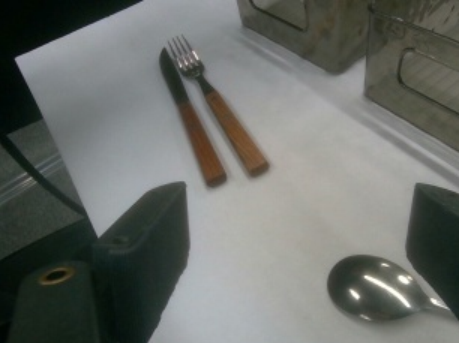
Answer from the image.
Give me the width of the spoon, please. Report lengths in millimeters.
36
